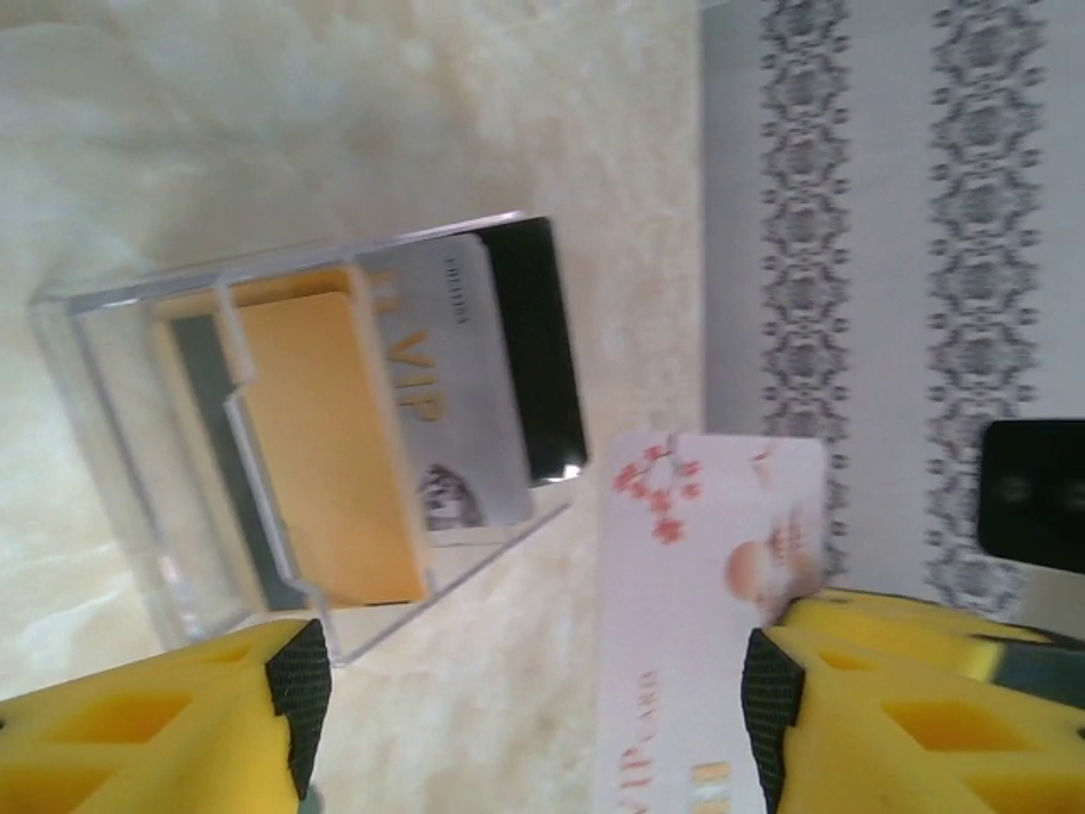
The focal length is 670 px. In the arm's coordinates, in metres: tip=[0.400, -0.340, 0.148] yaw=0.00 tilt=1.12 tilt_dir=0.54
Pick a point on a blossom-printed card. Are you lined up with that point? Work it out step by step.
Blossom-printed card: at (714, 529)
Where the gripper would land if lowered vertically: (64, 560)
Error right in the picture ≈ 0.058 m
Error up in the picture ≈ 0.011 m
Picture right, in the arm's axes = (cos(yaw), sin(yaw)) = (cos(0.00), sin(0.00)) = (1.000, 0.000)
Picture up, in the arm's axes = (-sin(yaw), cos(yaw)) = (0.000, 1.000)
Move = error right * picture right + error up * picture up = 0.058 * (1.000, 0.000) + 0.011 * (0.000, 1.000) = (0.058, 0.011) m
Target = tip + move = (0.400, -0.340) + (0.058, 0.011) = (0.458, -0.329) m
Length of the move = sqrt(0.058^2 + 0.011^2) = 0.059 m
Lined up (within 0.02 m)? 0.059 >= 0.02, so no
